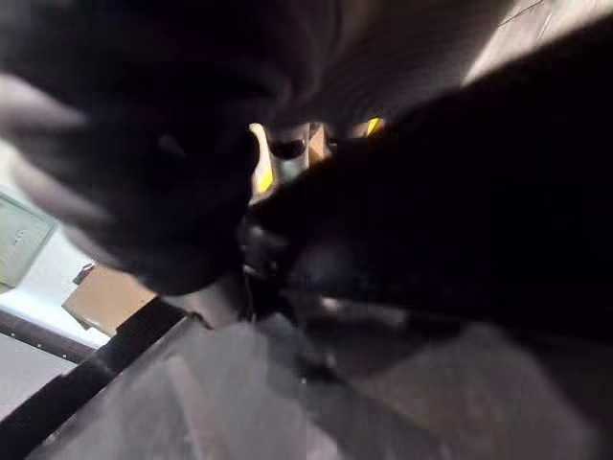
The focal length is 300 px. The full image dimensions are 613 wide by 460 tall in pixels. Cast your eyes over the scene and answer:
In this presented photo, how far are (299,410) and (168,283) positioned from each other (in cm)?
5.0

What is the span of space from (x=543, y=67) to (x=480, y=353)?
0.066m

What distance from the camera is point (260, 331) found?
0.114 metres

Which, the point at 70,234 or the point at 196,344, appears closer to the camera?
the point at 70,234

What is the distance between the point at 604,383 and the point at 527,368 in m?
0.012

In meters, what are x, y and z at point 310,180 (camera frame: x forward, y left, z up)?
(0.101, -0.006, 0.022)

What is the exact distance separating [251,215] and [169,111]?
0.071 metres

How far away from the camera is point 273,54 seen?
0.175 feet

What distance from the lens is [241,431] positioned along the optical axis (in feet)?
0.314

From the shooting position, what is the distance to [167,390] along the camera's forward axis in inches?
4.98

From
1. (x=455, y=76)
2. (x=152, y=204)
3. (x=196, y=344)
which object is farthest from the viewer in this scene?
(x=196, y=344)

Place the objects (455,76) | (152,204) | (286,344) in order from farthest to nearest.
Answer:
(286,344) > (455,76) > (152,204)

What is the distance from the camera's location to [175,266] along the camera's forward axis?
0.240 feet

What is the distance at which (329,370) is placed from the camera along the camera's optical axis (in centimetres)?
8.6

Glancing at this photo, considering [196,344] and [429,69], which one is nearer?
[429,69]

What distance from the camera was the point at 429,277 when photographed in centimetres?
8.5

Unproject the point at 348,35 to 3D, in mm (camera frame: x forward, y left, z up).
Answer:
(61, -11, 42)

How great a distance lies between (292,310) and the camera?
4.40 inches

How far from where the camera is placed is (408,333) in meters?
0.083

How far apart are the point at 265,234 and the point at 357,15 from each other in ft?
0.244

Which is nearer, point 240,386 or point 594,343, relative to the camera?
point 594,343

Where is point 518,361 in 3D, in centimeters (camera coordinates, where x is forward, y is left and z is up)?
(6.4, -4.8, -2.5)

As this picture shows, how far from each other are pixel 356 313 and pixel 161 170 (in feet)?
0.232
